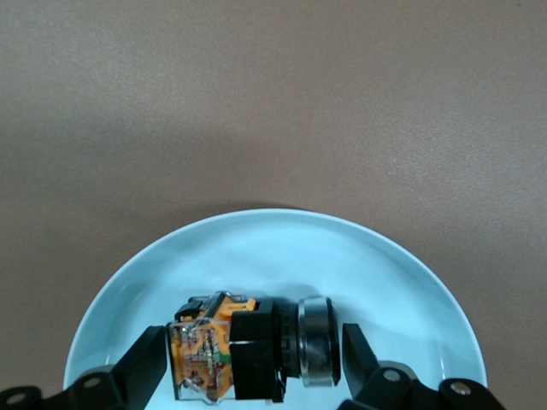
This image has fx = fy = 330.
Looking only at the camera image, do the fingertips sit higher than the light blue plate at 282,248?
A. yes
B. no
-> B.
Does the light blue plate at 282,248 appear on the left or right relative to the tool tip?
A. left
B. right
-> B.
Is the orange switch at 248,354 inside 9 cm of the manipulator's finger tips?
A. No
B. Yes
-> B.
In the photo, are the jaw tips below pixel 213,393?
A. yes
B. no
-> B.
